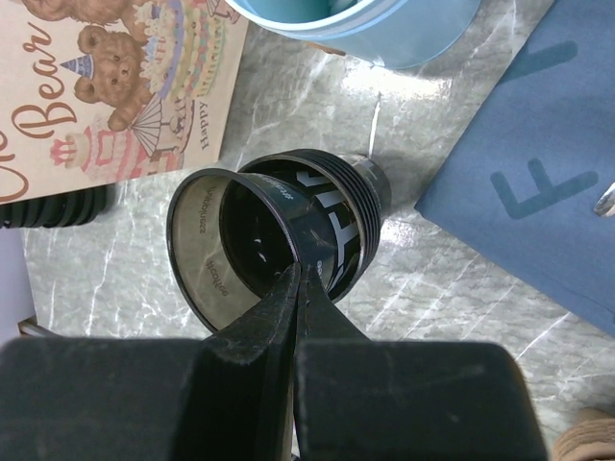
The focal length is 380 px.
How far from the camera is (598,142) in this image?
0.759 feet

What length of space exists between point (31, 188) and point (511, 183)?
0.301 metres

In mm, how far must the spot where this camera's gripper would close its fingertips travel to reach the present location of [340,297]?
54

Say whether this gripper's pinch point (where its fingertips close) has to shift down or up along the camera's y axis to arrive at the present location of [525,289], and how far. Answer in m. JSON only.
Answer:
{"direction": "down", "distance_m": 0.027}

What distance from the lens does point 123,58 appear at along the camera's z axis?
22.7 centimetres

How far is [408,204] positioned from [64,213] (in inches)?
14.04

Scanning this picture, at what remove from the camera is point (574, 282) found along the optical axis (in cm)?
26.1

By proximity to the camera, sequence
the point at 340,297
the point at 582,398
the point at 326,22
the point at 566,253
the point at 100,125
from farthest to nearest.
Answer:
the point at 582,398 → the point at 566,253 → the point at 100,125 → the point at 340,297 → the point at 326,22

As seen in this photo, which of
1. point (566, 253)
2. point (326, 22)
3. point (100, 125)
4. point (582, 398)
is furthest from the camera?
point (582, 398)

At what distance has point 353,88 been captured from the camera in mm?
291

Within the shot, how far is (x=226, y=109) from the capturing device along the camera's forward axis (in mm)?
337

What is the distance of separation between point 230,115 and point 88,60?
143 millimetres

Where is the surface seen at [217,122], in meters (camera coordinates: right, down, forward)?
(-0.086, -0.094, 0.336)

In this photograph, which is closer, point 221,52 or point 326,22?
point 326,22

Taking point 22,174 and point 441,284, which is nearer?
point 22,174

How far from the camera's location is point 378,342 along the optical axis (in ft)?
0.109

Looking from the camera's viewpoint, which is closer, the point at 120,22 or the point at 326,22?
the point at 326,22

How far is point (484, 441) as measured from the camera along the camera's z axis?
2.9 cm

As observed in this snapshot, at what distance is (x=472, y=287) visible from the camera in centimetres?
29.6

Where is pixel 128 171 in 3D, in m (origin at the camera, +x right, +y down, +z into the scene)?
(-0.134, -0.041, 0.270)

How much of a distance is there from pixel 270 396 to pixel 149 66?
251 mm

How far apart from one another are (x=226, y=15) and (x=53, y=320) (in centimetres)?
54.5

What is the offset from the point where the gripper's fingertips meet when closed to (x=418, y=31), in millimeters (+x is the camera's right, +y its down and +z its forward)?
(57, -116, 36)

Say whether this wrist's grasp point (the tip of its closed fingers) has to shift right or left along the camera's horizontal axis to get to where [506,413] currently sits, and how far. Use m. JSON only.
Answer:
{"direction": "right", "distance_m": 0.021}

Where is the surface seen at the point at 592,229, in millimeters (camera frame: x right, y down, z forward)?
(185, 0, 248)

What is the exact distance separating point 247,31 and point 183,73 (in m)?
0.077

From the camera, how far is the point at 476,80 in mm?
255
